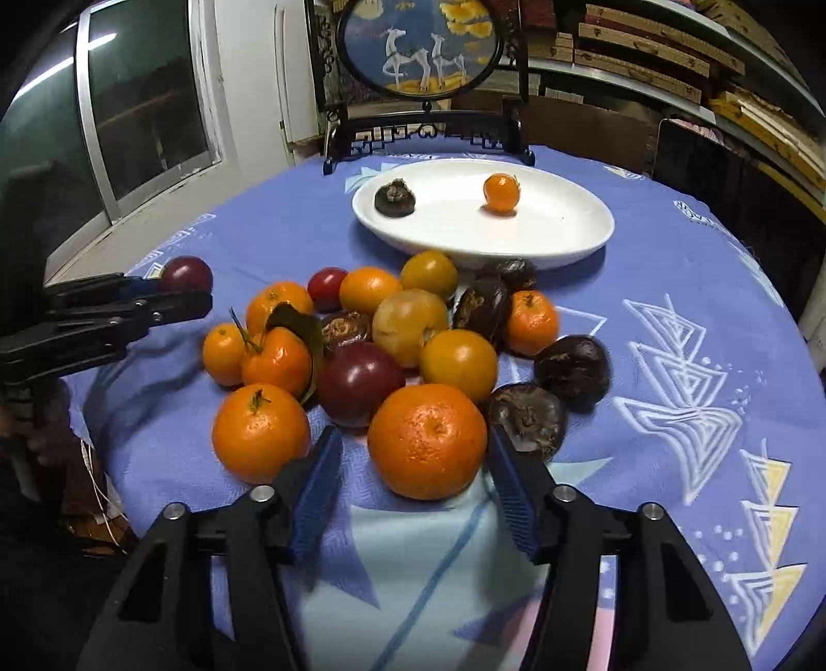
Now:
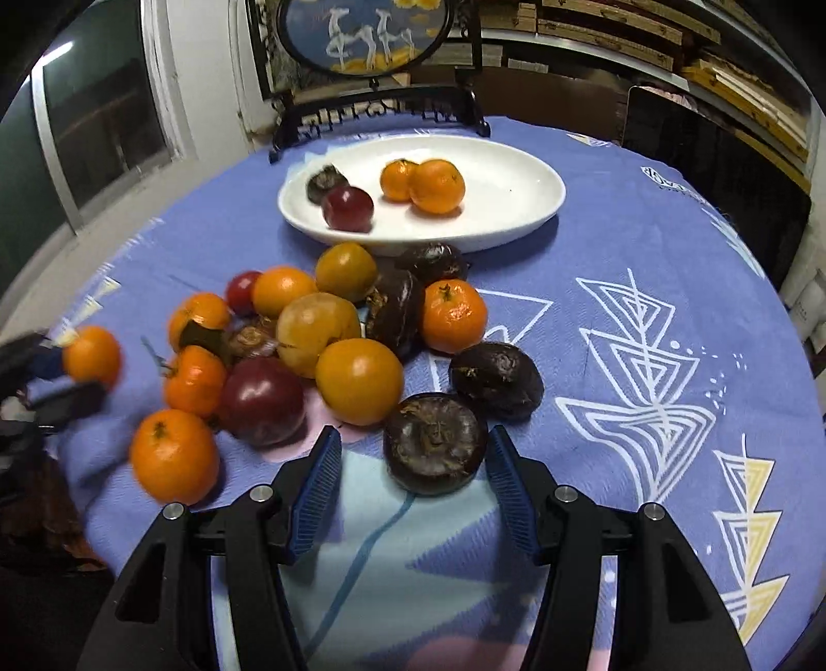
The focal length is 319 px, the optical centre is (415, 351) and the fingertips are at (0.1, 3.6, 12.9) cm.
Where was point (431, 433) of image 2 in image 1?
[522, 415]
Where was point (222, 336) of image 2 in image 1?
[316, 323]
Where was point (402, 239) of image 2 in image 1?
[478, 253]
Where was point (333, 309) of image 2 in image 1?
[429, 305]
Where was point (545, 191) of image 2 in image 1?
[596, 222]
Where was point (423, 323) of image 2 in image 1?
[507, 326]
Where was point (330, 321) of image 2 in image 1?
[426, 315]
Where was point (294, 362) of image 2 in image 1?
[393, 349]
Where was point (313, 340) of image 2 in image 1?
[412, 330]
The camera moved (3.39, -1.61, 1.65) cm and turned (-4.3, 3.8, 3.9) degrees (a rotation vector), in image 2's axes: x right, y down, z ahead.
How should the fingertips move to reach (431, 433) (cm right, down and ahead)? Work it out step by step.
In image 1: (522, 415)
Lens distortion: too large to triangulate
Depth ≈ 11.6 cm
Right of the camera = (x - centre x) · depth / focal length = (431 - 415) · 11.6 / 319 = 0.6 cm
Down from the camera = (y - centre y) · depth / focal length = (433 - 351) · 11.6 / 319 = 3.0 cm
From the fingertips = (right, down, depth) - fingertips = (0.6, 3.0, 11.6) - (0.1, 3.6, 12.9) = (0.5, -0.6, -1.3) cm
Between the fingers? yes
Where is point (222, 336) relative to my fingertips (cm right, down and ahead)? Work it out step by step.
In image 1: (316, 323)
Lens distortion: too large to triangulate
Depth ≈ 14.2 cm
Right of the camera ≈ -9.9 cm
Down from the camera ≈ -0.8 cm
From the fingertips = (right, down, depth) - fingertips = (-9.9, -0.8, 14.2) - (0.1, 3.6, 12.9) = (-10.0, -4.4, 1.3) cm
Between the fingers? no
